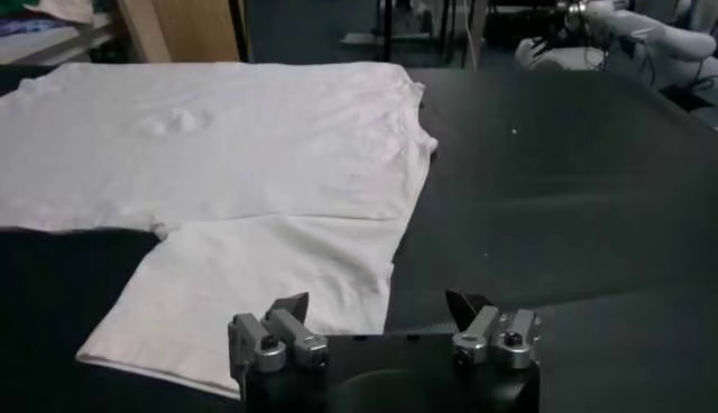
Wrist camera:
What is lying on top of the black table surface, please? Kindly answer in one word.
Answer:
T-shirt
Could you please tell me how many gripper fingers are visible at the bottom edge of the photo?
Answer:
Two gripper fingers
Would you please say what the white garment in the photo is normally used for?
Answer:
Wearing on the upper body
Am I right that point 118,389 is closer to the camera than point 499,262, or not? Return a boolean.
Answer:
True
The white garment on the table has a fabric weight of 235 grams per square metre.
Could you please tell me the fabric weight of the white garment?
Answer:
The white garment's fabric weight is 235 grams per square metre.
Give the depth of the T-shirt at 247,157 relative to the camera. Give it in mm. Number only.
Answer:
411
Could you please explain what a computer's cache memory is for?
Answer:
Cache memory keeps frequently used data close to the processor so it can be accessed quickly.
